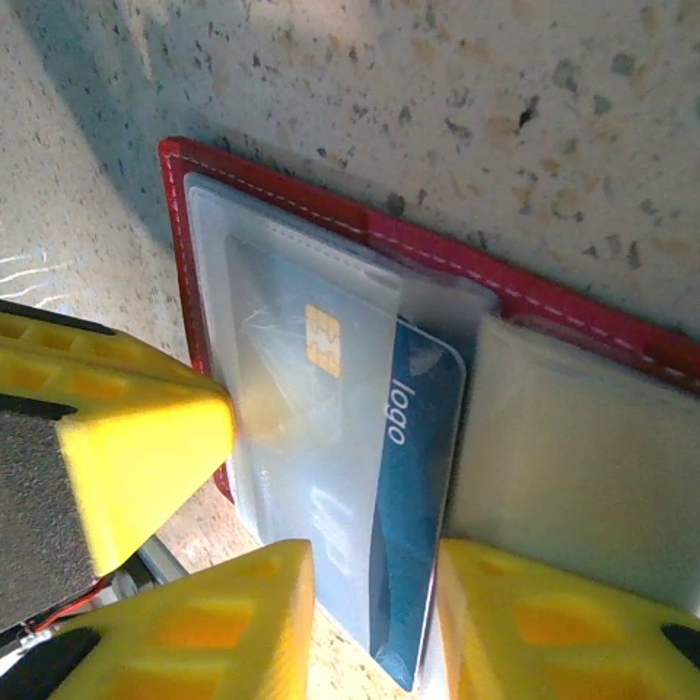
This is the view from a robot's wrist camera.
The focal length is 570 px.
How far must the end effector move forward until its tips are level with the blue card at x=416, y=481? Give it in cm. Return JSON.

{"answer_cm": 0.5}

